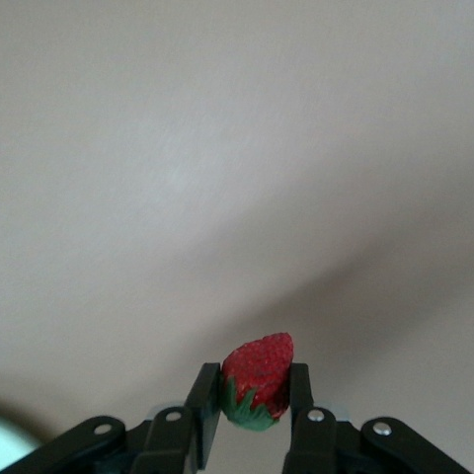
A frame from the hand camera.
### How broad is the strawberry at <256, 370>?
approx. 2.6 cm

